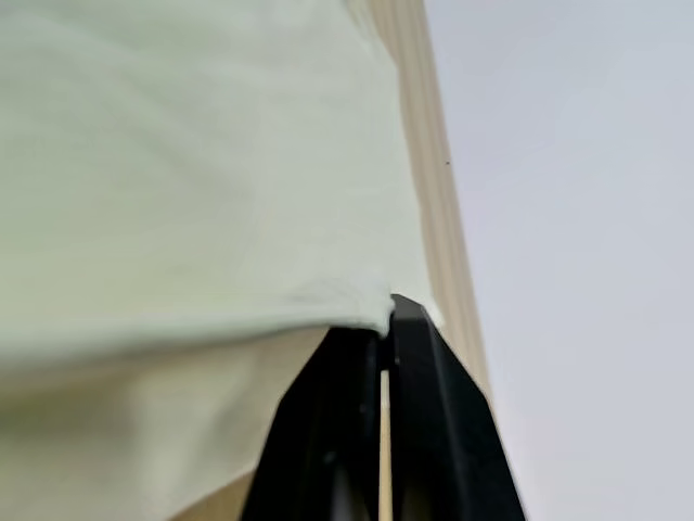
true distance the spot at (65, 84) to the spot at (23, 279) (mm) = 81
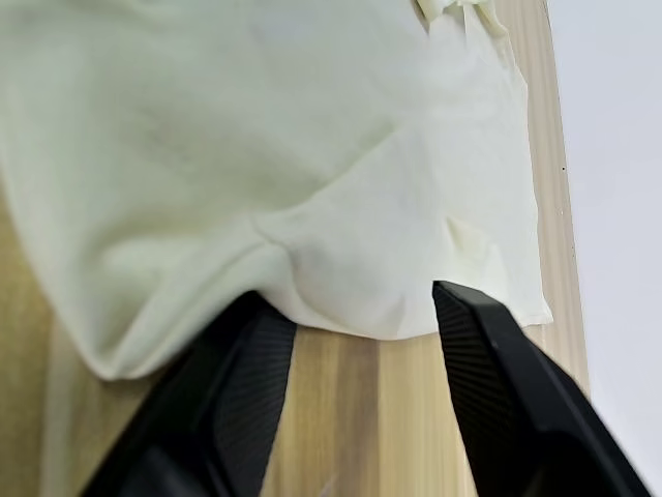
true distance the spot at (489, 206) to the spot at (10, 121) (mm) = 258
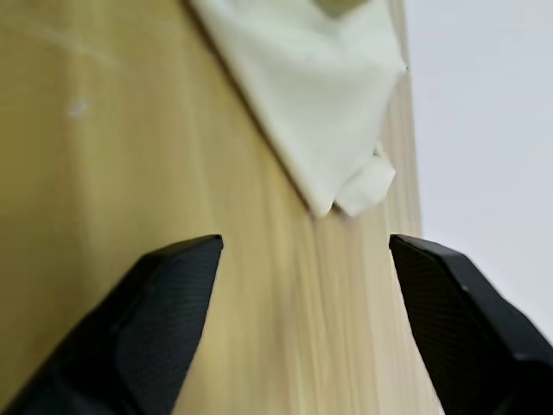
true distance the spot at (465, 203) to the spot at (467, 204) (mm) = 5
